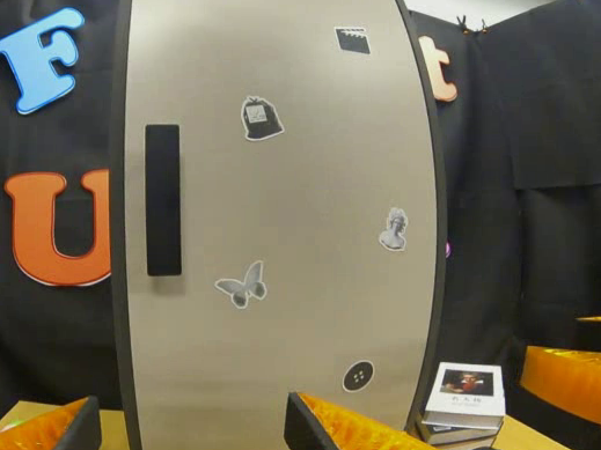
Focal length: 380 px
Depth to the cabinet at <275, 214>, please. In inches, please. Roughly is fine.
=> 15 inches
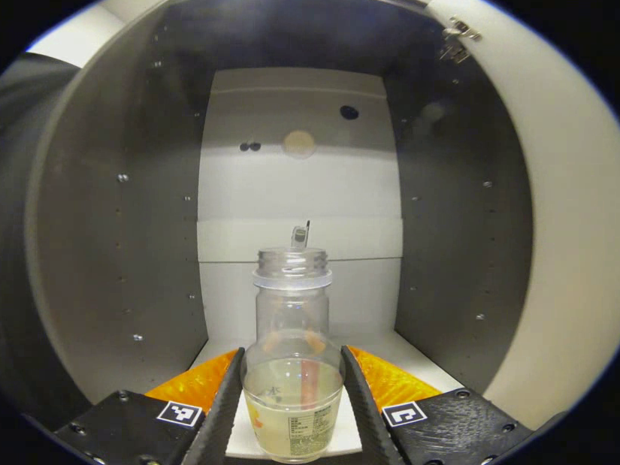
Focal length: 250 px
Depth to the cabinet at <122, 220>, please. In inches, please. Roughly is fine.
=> 6 inches
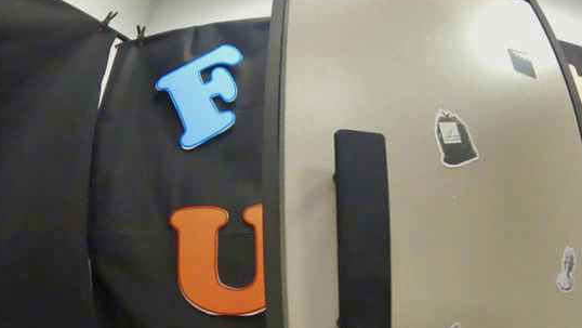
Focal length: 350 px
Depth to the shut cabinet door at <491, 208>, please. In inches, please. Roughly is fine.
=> 12 inches
